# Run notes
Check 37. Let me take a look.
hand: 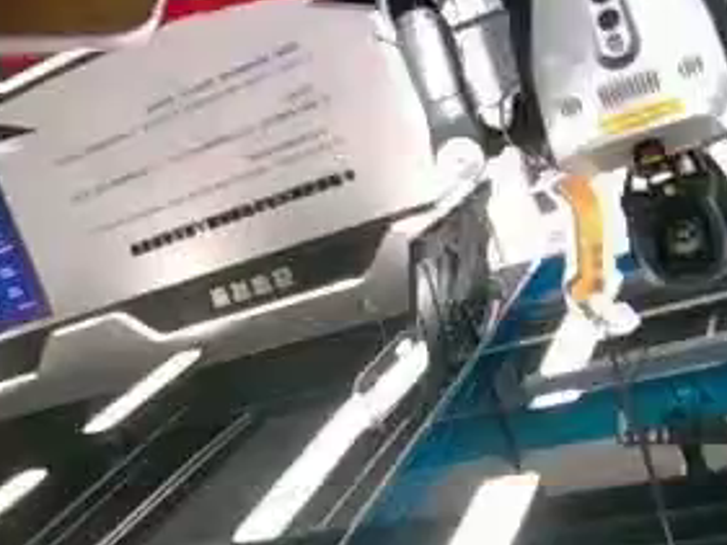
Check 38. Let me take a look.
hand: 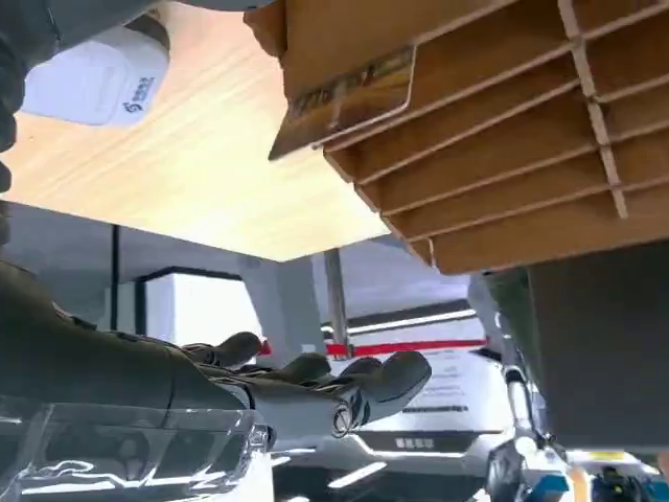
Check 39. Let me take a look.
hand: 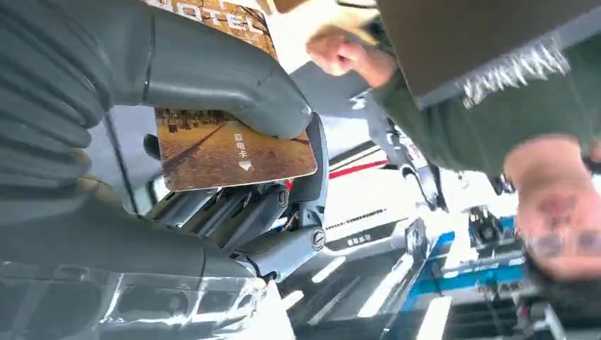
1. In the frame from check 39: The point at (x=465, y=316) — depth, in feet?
10.5 feet.
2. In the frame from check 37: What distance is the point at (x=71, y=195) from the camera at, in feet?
25.3 feet.
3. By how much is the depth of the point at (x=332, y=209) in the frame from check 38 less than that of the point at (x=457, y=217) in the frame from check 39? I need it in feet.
4.6 feet.
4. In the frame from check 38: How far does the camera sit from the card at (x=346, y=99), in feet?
0.5 feet.
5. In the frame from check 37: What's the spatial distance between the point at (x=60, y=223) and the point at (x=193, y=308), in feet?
3.8 feet.
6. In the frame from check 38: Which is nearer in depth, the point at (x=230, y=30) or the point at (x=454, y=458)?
The point at (x=230, y=30).
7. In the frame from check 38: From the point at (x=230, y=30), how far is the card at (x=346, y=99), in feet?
0.4 feet.
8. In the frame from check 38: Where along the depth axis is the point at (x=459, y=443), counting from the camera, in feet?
22.4 feet.
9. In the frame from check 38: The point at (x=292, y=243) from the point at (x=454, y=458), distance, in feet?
22.4 feet.
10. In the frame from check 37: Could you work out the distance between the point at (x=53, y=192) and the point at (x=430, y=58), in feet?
20.2 feet.
